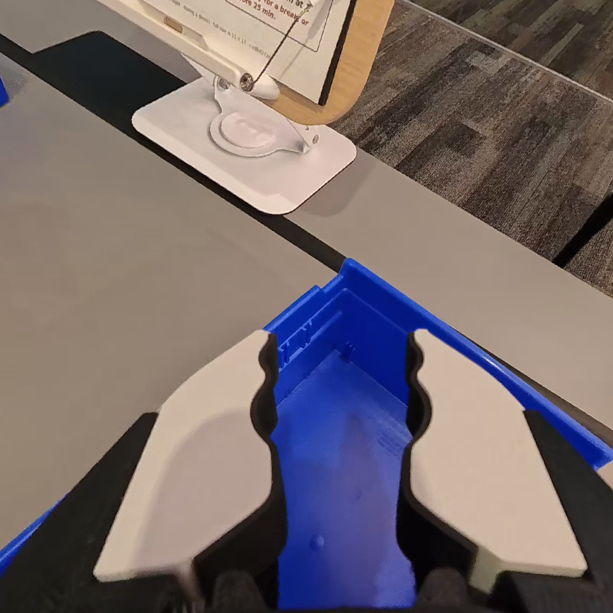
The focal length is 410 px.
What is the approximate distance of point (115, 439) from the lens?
312mm

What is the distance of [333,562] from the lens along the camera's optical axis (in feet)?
0.875

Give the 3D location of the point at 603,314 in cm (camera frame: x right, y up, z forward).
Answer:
(32.1, -1.2, 41.2)

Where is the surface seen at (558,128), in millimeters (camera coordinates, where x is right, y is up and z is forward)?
(1202, 820, 1945)

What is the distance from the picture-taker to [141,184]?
46.6 centimetres

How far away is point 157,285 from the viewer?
39.4 centimetres

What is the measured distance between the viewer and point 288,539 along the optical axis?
27.4 centimetres

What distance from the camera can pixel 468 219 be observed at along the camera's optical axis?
48.0cm

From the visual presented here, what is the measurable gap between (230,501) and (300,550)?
243 millimetres

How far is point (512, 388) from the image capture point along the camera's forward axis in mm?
248

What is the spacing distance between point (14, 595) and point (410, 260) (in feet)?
1.367

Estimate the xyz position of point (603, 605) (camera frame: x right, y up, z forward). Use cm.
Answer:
(4.2, -4.2, 4.9)

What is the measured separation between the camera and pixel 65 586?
2.32 inches

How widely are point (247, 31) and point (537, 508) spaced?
36.4cm

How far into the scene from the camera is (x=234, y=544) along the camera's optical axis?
6.4cm
